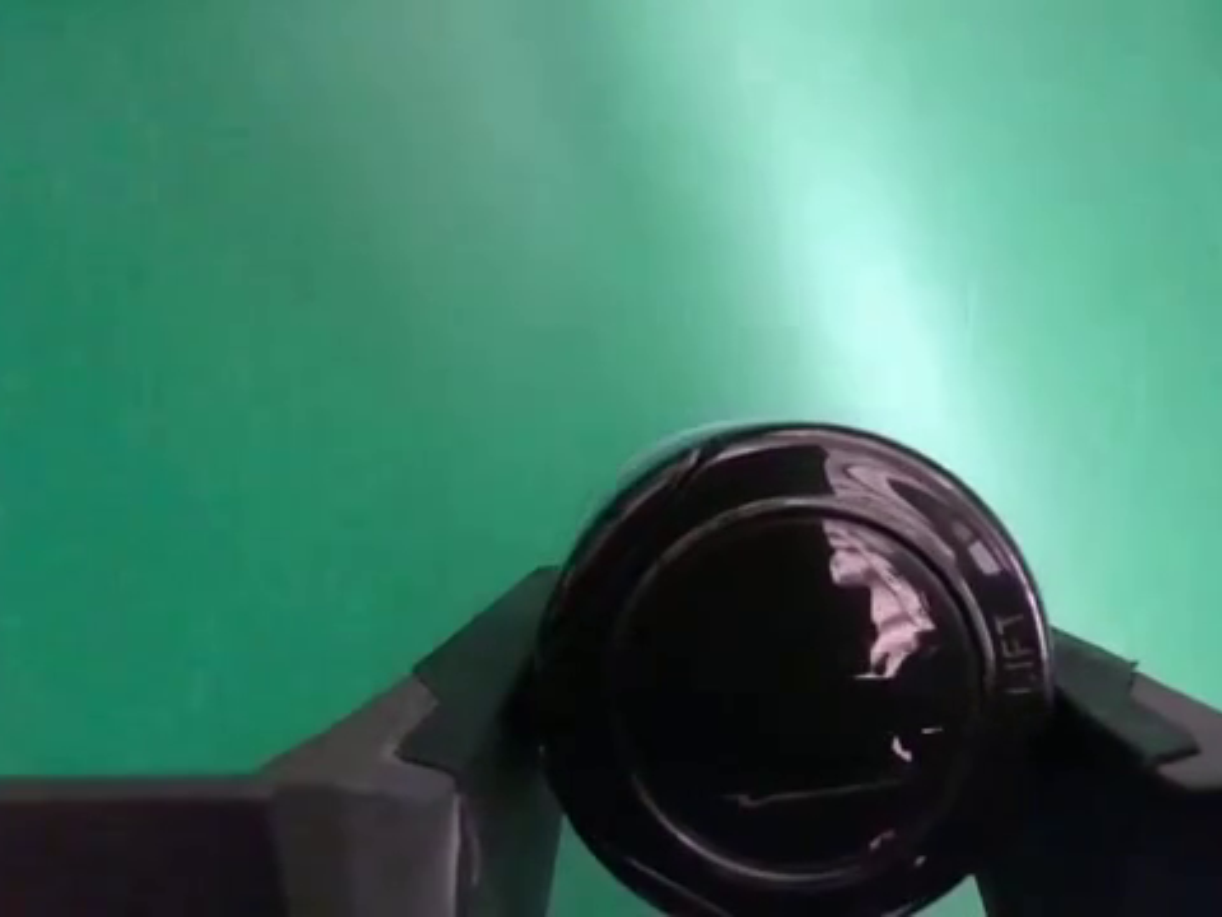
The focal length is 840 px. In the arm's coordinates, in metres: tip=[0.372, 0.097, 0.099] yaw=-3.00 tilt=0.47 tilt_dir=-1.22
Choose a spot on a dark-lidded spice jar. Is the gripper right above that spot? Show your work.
Dark-lidded spice jar: pixel (790, 668)
Going straight down, the gripper lands at: (747, 605)
Gap right in the image ≈ 0.005 m
Gap up in the image ≈ -0.003 m
Image right, in the arm's axes = (cos(yaw), sin(yaw)) = (cos(-3.00), sin(-3.00)) = (-0.990, -0.141)
Image up, in the arm's axes = (-sin(yaw), cos(yaw)) = (0.141, -0.990)
Move = gap right × image right + gap up × image up = 0.005 × (-0.990, -0.141) + (-0.003) × (0.141, -0.990) = (-0.005, 0.002) m
Goal = tip + move = (0.372, 0.097) + (-0.005, 0.002) = (0.367, 0.099) m
Distance to move = √((-0.005)² + 0.002²) = 0.005 m
Lined up (within 0.02 m)? 0.005 < 0.02, so yes
